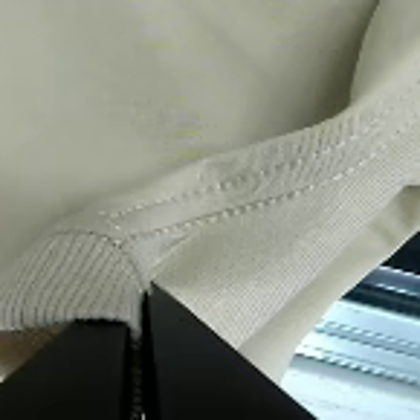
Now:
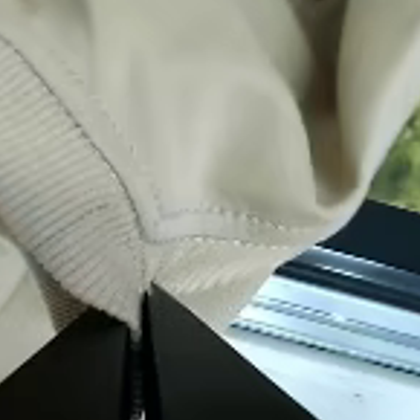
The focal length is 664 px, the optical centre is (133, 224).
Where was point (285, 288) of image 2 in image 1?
[354, 313]
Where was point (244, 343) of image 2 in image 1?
[308, 373]
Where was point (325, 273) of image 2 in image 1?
[399, 297]
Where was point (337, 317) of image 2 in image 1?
[414, 345]
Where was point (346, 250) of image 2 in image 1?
out of view
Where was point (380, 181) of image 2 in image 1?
out of view
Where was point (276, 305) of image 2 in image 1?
[344, 332]
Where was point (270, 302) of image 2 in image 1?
[337, 329]
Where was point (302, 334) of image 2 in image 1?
[374, 364]
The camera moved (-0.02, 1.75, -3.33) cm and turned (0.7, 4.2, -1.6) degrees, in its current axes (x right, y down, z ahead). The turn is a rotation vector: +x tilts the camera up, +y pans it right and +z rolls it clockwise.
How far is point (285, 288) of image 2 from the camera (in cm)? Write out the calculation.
In image 1: (354, 313)
Lens distortion: small
Corrected for the turn = (354, 313) rotated by (-0.7, -4.2, 1.6) degrees = (299, 325)
Shift in y = 325 - 288 = 37 px
Pixels from centre = 325 - 224 = 101 px
Depth = (focal length · move down - pixels from centre · move ahead) / shift = (664 · 1.75 - 101 · (-3.33)) / 37 = (1162 - (-336.33)) / 37 = 1498.33 / 37 = 40.5 cm
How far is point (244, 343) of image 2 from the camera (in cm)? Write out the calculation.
In image 1: (308, 373)
Lens distortion: small
Corrected for the turn = (308, 373) rotated by (-0.7, -4.2, 1.6) degrees = (253, 383)
Shift in y = 383 - 343 = 40 px
Pixels from centre = 383 - 224 = 159 px
Depth = (focal length · move down - pixels from centre · move ahead) / shift = (664 · 1.75 - 159 · (-3.33)) / 40 = (1162 - (-529.47)) / 40 = 1691.47 / 40 = 42.3 cm
